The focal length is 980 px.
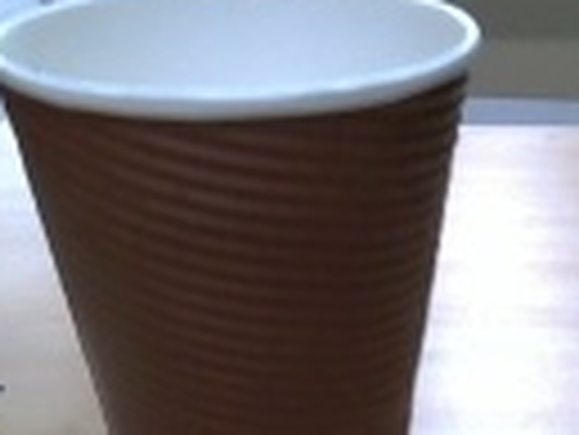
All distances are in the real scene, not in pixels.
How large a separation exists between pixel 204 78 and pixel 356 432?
88 millimetres

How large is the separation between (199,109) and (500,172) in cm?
28.5

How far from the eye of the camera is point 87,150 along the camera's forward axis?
0.16 m

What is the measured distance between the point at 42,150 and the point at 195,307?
0.116 ft

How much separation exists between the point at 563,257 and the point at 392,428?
15.7 centimetres

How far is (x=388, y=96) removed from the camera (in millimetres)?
153

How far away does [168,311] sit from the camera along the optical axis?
17.0 centimetres

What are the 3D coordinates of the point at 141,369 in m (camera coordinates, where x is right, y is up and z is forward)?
(-0.027, -0.028, 0.182)

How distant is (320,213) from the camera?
0.16 m

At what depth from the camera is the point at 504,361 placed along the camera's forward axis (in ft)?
0.91

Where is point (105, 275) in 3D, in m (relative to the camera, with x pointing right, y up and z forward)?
(-0.031, -0.010, 0.173)

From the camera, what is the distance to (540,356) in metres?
0.28

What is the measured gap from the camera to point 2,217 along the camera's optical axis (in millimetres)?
386

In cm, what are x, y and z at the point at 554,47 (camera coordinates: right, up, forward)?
(42.1, 26.8, 155.3)

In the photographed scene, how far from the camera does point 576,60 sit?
1.56 meters

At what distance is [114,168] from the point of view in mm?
157

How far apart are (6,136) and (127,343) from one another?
0.32m
